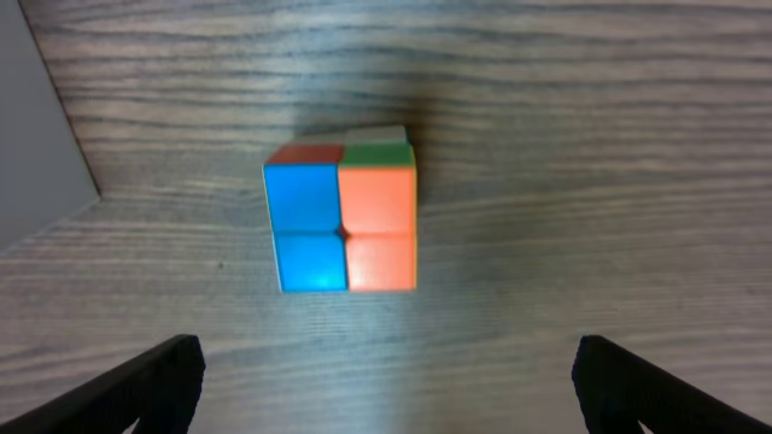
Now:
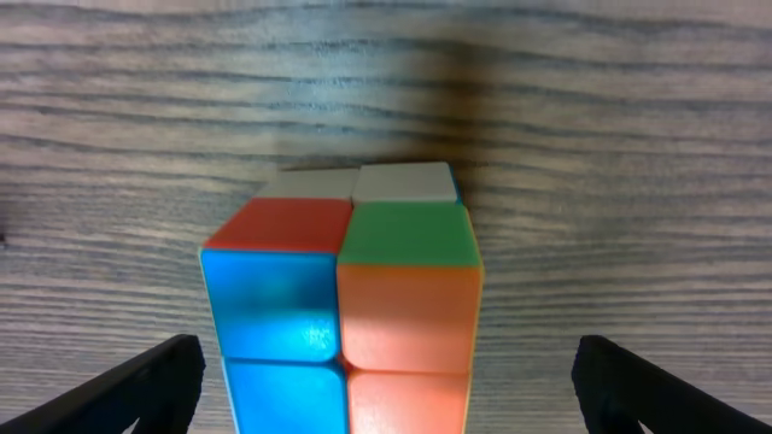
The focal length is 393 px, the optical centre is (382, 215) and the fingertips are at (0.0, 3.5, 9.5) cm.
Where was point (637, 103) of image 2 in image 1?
[519, 84]
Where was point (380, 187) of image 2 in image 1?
[360, 137]
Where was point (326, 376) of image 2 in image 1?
[333, 241]
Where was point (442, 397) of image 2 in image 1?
[398, 250]
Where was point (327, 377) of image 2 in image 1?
[334, 241]
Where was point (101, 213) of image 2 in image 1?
[170, 171]
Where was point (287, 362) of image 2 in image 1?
[311, 232]
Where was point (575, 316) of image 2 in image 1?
[498, 232]
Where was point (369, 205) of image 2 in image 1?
[354, 146]
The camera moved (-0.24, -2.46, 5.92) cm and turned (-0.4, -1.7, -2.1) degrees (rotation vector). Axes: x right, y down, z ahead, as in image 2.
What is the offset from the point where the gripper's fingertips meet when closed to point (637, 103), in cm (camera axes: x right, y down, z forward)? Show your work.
Match in image 1: (519, 84)
Lens distortion: small
With the camera's turn undone = (519, 84) rotated by (0.4, 1.7, 2.1) degrees = (537, 85)
Disparity in x = 537 - 637 = -100 px
Pixels from centre = 537 - 382 = 155 px
Depth = (focal length * move right - pixels from centre * move ahead) / disparity = (393 * (-0.24) - 155 * 5.92) / (-100) = (-94.32 - 917.6) / (-100) = -1011.92 / (-100) = 10.1 cm
Right of the camera = (x - centre x) * depth / focal length = (637 - 382) * 10.1 / 393 = 6.6 cm
Down from the camera = (y - centre y) * depth / focal length = (103 - 215) * 10.1 / 393 = -2.9 cm
Offset = (right, down, depth) - fingertips = (6.6, -2.9, 10.1) - (0.0, 3.5, 9.5) = (6.6, -6.4, 0.6) cm
Would closing now pinch that exact spot? no
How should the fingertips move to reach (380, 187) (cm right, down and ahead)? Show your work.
Match in image 1: (360, 137)
Lens distortion: small
With the camera's turn undone = (360, 137) rotated by (0.4, 1.7, 2.1) degrees = (375, 134)
Disparity in y = 134 - 187 = -53 px
Pixels from centre = 134 - 215 = -81 px
Depth = (focal length * move down - pixels from centre * move ahead) / disparity = (393 * (-2.46) - (-81) * 5.92) / (-53) = (-966.78 - (-479.52)) / (-53) = -487.26 / (-53) = 9.2 cm
Right of the camera = (x - centre x) * depth / focal length = (380 - 382) * 9.2 / 393 = 0.0 cm
Down from the camera = (y - centre y) * depth / focal length = (187 - 215) * 9.2 / 393 = -0.7 cm
Offset = (right, down, depth) - fingertips = (0.0, -0.7, 9.2) - (0.0, 3.5, 9.5) = (0.0, -4.2, -0.3) cm
Would closing now pinch that exact spot? no
